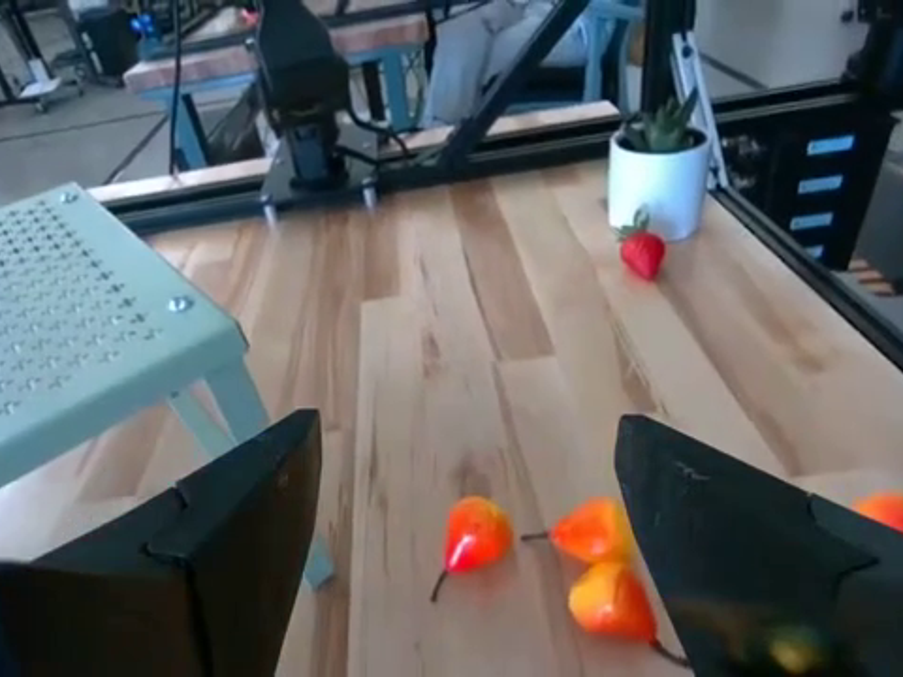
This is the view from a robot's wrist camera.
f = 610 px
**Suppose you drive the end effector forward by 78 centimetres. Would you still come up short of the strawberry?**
no

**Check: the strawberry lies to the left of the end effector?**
no

